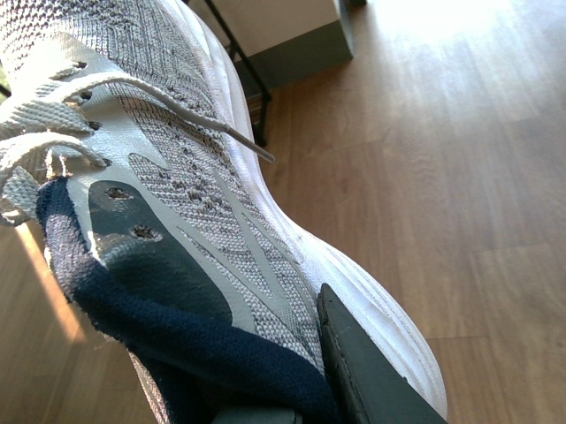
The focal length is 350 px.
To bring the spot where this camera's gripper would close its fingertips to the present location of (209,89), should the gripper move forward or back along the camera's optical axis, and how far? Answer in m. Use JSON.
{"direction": "forward", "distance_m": 0.042}

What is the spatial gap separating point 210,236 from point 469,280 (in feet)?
1.79

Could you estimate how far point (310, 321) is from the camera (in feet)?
0.26

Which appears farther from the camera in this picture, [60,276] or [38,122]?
[38,122]

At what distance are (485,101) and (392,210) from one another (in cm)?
27.9

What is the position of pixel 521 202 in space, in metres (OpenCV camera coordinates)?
(0.373, -0.021, 0.548)

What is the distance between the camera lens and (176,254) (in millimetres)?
70

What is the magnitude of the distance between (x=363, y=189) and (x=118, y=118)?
0.61 metres

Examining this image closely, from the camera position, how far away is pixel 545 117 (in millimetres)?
591

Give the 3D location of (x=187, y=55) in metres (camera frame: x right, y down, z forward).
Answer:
(-0.040, -0.067, 0.146)

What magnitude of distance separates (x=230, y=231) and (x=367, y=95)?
79.5cm

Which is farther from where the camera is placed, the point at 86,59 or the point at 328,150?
the point at 328,150

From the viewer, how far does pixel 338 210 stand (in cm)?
67.9

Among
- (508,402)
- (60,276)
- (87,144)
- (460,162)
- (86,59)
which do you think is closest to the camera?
(60,276)

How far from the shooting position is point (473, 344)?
1.612ft

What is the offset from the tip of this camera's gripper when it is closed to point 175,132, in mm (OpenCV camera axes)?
(-40, -48, 6)

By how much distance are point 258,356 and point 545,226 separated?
603 millimetres

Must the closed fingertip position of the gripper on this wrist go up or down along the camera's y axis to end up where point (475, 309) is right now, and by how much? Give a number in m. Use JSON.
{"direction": "down", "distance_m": 0.114}

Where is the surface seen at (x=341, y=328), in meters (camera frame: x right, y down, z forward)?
(0.013, 0.025, 0.078)

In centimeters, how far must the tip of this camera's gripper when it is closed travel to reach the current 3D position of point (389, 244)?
53.4

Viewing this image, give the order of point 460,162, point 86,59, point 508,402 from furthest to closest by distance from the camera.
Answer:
point 460,162, point 508,402, point 86,59

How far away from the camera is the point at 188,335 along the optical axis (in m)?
0.06

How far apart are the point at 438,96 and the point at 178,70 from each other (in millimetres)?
700

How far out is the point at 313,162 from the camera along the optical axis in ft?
2.53

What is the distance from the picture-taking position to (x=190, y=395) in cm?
7.0

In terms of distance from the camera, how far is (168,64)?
0.437ft

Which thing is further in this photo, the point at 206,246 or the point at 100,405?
the point at 100,405
